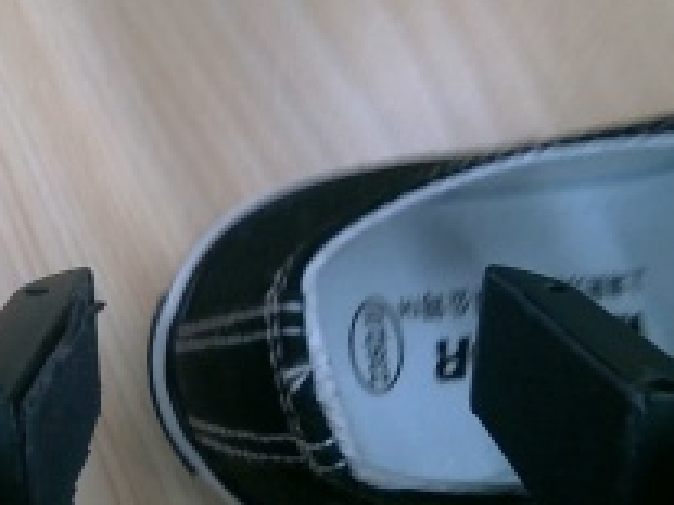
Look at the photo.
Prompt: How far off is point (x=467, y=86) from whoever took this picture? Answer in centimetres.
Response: 17.7 centimetres.

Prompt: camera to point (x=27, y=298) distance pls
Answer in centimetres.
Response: 8.6 centimetres.

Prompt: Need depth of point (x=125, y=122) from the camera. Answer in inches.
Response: 6.0 inches.

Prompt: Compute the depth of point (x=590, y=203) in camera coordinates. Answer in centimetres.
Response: 17.5 centimetres.

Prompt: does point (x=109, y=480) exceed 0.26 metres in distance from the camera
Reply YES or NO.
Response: NO.

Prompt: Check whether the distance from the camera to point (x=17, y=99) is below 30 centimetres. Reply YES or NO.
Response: YES.

